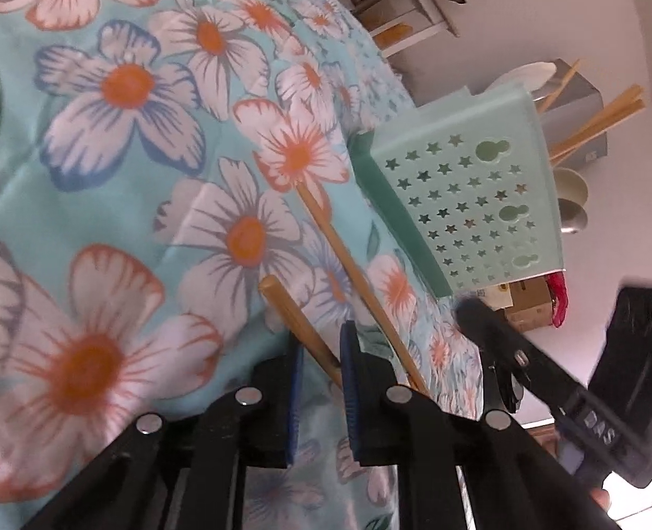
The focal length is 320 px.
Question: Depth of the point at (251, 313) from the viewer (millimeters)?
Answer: 105 millimeters

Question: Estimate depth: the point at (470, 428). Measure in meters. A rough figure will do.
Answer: 0.07 meters

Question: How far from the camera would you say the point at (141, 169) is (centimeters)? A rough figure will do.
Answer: 8 centimeters

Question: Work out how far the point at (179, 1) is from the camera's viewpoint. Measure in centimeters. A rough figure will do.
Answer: 9 centimeters

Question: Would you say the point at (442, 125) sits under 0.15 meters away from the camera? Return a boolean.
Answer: false

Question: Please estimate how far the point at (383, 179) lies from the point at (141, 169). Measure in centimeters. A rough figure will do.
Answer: 18 centimeters

